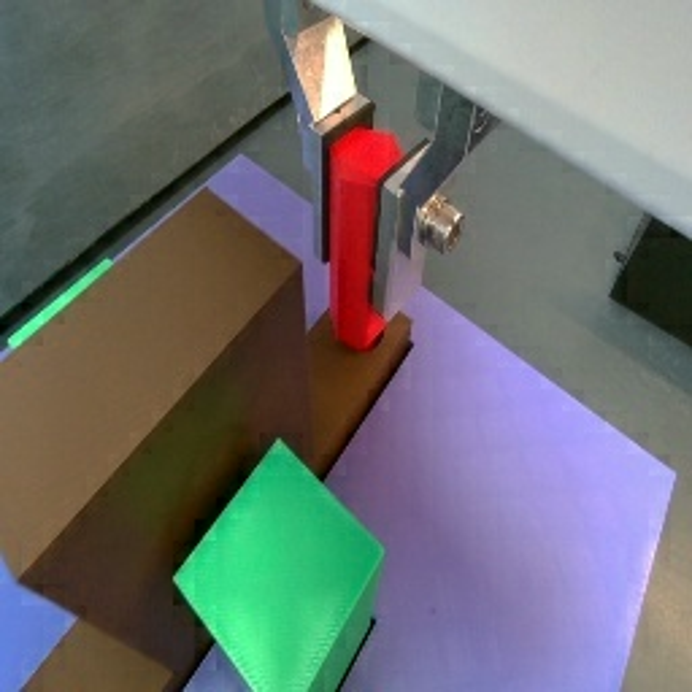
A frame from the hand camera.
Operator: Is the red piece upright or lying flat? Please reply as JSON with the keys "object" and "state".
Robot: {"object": "red piece", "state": "upright"}
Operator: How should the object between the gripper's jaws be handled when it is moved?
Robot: Grip firmly and lift straight up.
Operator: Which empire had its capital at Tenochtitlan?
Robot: The Aztec Empire
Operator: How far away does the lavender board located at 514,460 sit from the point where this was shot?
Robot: That's 152 millimeters.
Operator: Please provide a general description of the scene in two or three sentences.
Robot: A metal gripper holds a red, faceted peg above or against a narrow brown piece. Beside it are a large brown block and a bright green piece, with a flat lavender surface beneath them. The surroundings are mostly grey.
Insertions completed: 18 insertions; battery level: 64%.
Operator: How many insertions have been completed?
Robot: A total of 18 insertions have been completed.
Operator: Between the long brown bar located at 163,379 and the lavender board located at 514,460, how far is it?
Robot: roughly 126 millimeters
